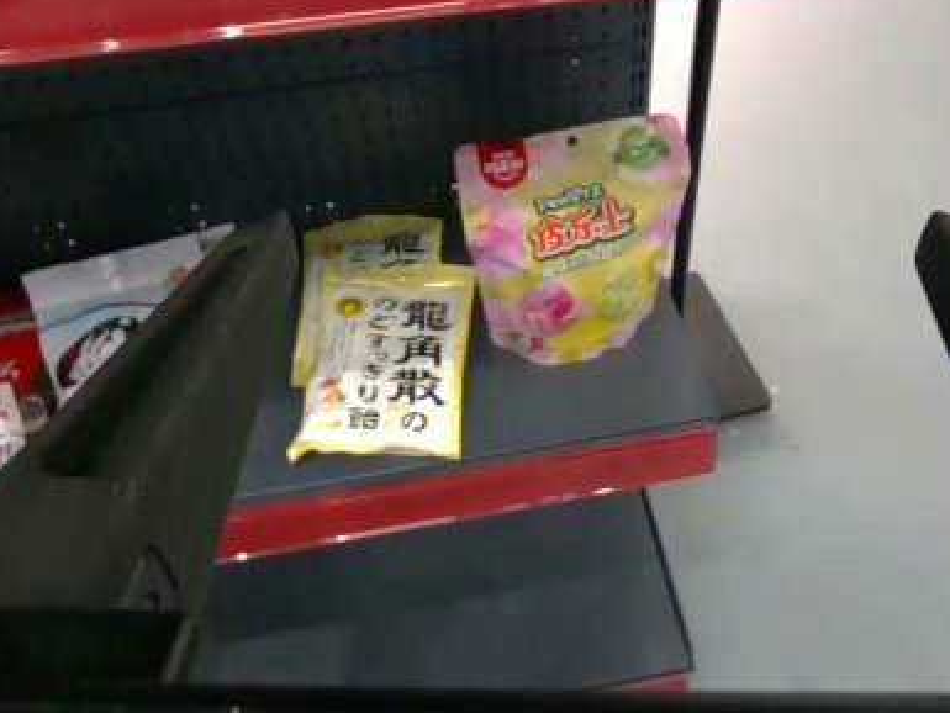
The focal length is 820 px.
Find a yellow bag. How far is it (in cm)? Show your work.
Position in the image: (386, 388)
Edges: (320, 358), (463, 371)
Span in pixels = √((463 − 320)² + (371 − 358)²) = 144 px
True span ≈ 11.7 cm
Distance = focal length × true span ÷ span in pixels = 820 × 11.7 ÷ 144 = 66.6 cm
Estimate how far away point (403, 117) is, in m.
0.75
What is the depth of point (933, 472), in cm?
123.3
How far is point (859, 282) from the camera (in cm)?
147.7
